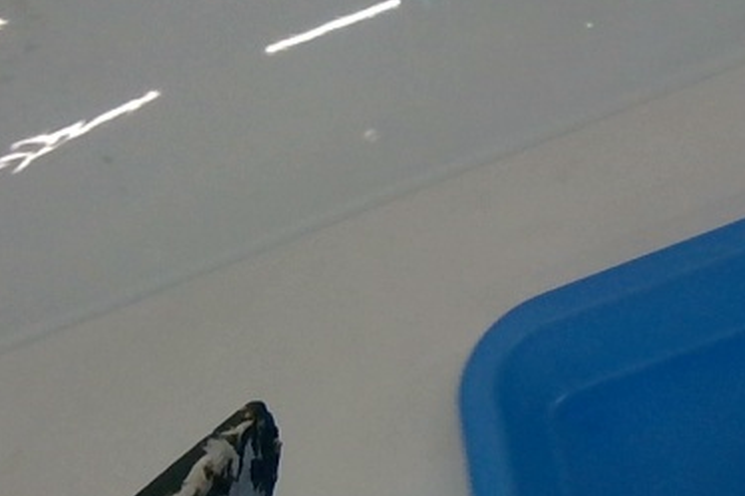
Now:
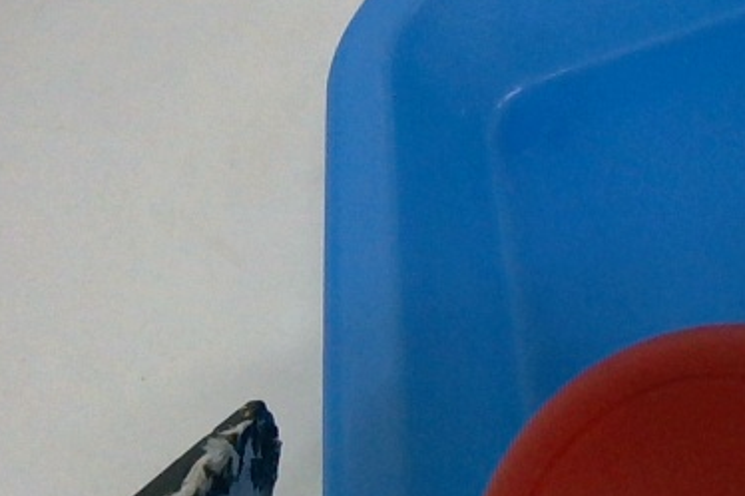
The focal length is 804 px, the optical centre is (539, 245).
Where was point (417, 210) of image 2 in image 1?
[522, 481]
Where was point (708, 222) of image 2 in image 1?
[688, 478]
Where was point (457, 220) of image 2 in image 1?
[541, 484]
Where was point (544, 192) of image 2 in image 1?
[588, 461]
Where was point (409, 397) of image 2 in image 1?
out of view
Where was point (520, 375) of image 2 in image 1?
out of view
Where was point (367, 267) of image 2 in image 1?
out of view
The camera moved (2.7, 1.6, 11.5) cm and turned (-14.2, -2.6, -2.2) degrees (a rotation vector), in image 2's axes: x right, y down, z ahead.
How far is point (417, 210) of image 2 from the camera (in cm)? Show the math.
Match in image 1: (522, 481)
Lens distortion: small
With the camera's turn undone = (522, 481) rotated by (14.2, 2.6, 2.2) degrees = (554, 275)
Parallax in x = 554 − 417 = 137 px
Pixels from centre = 554 − 539 = 15 px
Depth = (focal length × move right − pixels from centre × move ahead) / parallax = (804 × 2.7 − 15 × 11.5) / 137 = (2170.8 − 172.5) / 137 = 1998.3 / 137 = 14.6 cm
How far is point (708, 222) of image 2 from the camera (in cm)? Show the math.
Match in image 1: (688, 478)
Lens distortion: small
With the camera's turn undone = (688, 478) rotated by (14.2, 2.6, 2.2) degrees = (714, 280)
Parallax in y = 280 − 222 = 58 px
Pixels from centre = 280 − 245 = 35 px
Depth = (focal length × move down − pixels from centre × move ahead) / parallax = (804 × 1.6 − 35 × 11.5) / 58 = (1286.4 − 402.5) / 58 = 883.9 / 58 = 15.2 cm
